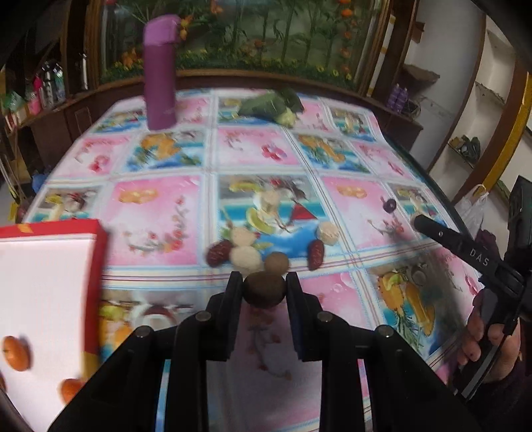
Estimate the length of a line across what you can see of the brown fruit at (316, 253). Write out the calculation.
Actual size ≈ 2.9 cm
Endpoints: (316, 239), (316, 269)
Apparent size = 269 − 239 = 30 px
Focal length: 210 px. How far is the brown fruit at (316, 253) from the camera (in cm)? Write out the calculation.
Distance from the camera = focal length × actual size ÷ apparent size = 210 × 2.9 ÷ 30 = 20.3 cm
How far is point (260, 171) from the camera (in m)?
0.274
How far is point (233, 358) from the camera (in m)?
0.128
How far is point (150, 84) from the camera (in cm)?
25.3
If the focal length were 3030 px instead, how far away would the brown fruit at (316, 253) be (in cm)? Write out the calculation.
Distance from the camera = focal length × actual size ÷ apparent size = 3030 × 2.9 ÷ 30 = 292.9 cm
